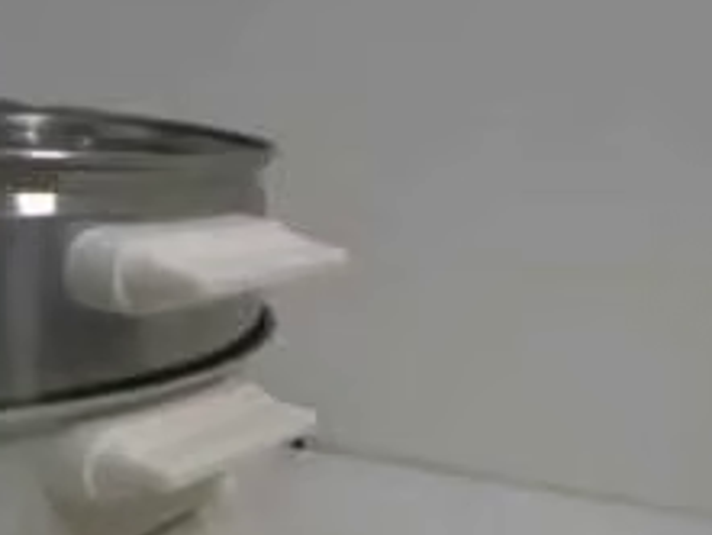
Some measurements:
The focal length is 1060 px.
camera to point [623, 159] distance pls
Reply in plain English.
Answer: It's about 64 centimetres away.
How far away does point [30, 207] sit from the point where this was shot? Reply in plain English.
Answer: Approximately 33 centimetres.
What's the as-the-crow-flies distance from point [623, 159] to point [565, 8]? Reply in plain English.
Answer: 10 centimetres
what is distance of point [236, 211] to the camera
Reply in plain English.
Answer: Somewhere near 39 centimetres.
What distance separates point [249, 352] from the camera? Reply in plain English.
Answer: Looks like 42 centimetres.
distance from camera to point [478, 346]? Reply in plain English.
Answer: 70 centimetres, roughly.
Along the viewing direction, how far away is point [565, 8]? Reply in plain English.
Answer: Estimated at 65 centimetres.
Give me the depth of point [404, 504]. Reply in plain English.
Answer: I'd say 66 centimetres.
